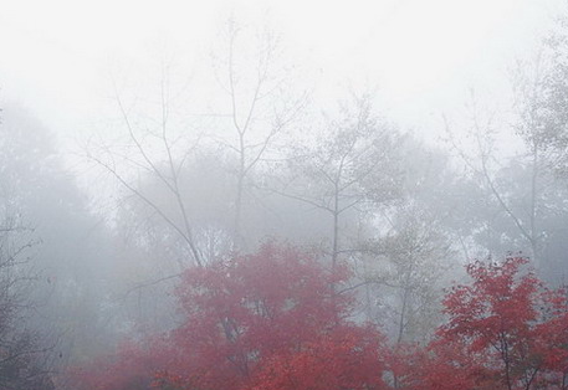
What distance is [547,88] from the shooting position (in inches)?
636

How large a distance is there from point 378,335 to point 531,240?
7065 millimetres

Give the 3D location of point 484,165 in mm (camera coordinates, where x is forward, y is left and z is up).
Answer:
(21323, -5659, 736)

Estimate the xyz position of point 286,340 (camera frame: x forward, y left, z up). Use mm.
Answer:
(12980, -40, -2818)

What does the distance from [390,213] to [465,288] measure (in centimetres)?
1042

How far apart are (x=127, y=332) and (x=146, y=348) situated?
4.89 meters

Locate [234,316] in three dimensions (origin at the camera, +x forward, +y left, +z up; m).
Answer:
(13.86, 1.03, -2.51)

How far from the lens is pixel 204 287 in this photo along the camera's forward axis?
14371 millimetres

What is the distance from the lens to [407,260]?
18.1 metres

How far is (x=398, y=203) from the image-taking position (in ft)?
65.2

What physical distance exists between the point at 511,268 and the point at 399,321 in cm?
887

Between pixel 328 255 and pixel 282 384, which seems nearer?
pixel 282 384

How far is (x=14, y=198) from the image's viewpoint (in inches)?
705

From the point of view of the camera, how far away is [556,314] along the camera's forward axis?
37.6 feet

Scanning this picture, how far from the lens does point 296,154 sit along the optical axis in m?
18.7

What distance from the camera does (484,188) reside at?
21506mm

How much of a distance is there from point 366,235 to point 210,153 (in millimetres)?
5010

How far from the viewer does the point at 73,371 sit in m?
15.9

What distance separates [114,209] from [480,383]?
41.6 feet
